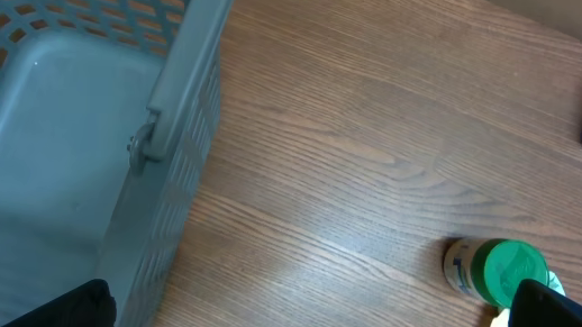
In the image, the basket at pixel (75, 102) is, relative to the green-lidded jar at pixel (488, 265), on the left.
The green-lidded jar at pixel (488, 265) is the target; the vertical direction the basket at pixel (75, 102) needs to travel in the image is down.
